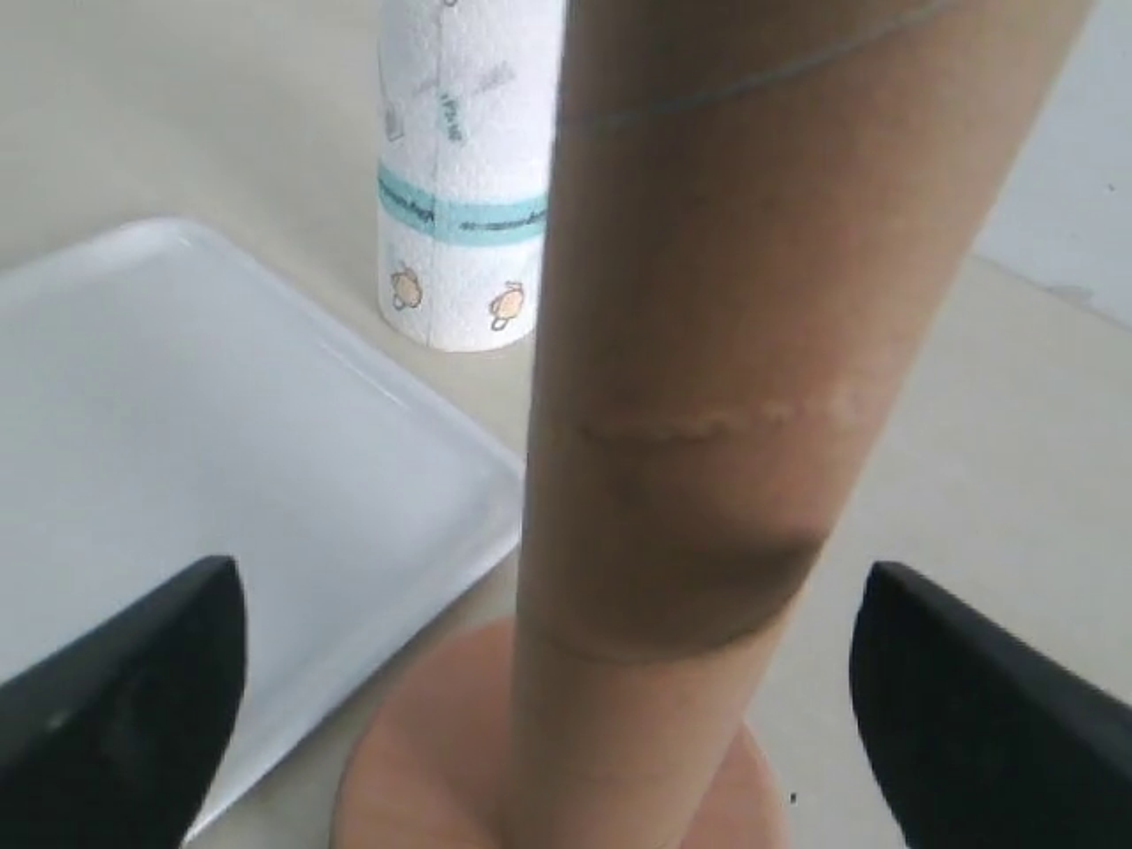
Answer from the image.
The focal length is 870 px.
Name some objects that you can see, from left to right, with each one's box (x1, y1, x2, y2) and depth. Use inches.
white tray: [0, 219, 522, 831], 14.1 in
pink round base: [334, 621, 785, 849], 9.7 in
white paper towel roll: [377, 0, 564, 352], 12.6 in
brown cardboard tube: [509, 0, 1090, 849], 3.3 in

